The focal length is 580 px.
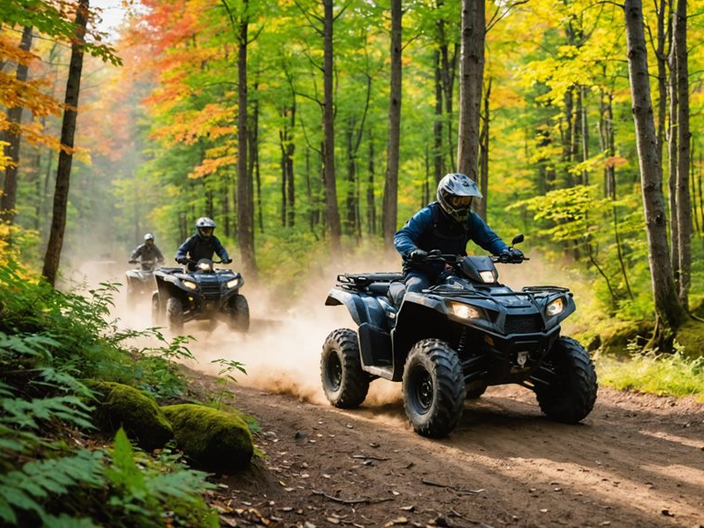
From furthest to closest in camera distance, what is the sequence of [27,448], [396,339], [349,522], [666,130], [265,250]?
[265,250], [666,130], [396,339], [349,522], [27,448]

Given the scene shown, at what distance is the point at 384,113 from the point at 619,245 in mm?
14358

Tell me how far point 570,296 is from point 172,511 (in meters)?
4.16

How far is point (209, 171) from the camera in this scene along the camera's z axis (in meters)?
21.5

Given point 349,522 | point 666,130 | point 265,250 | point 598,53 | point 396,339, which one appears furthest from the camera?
point 265,250

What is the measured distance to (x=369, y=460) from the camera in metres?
4.63

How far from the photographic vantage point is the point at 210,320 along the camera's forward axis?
12275mm

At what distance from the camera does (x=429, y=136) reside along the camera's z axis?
2287cm

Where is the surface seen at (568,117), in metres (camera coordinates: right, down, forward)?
(8.66, -5.87, 22.71)

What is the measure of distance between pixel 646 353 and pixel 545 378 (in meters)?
3.51

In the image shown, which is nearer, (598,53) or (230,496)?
(230,496)

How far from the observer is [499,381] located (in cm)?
538

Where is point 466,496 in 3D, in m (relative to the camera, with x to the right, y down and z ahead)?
(0.77, 1.56, 3.86)

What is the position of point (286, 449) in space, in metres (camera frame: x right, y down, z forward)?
(-0.54, 1.54, 4.85)

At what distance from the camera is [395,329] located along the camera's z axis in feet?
19.3

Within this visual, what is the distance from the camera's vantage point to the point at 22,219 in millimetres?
39189

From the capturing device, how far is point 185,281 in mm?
11565

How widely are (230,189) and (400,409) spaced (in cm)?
2709

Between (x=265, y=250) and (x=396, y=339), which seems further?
(x=265, y=250)

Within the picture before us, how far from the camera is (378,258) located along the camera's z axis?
17.2 m

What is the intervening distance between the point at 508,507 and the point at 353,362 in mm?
3134

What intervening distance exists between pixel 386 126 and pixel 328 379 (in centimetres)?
1865

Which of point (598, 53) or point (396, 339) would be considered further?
point (598, 53)
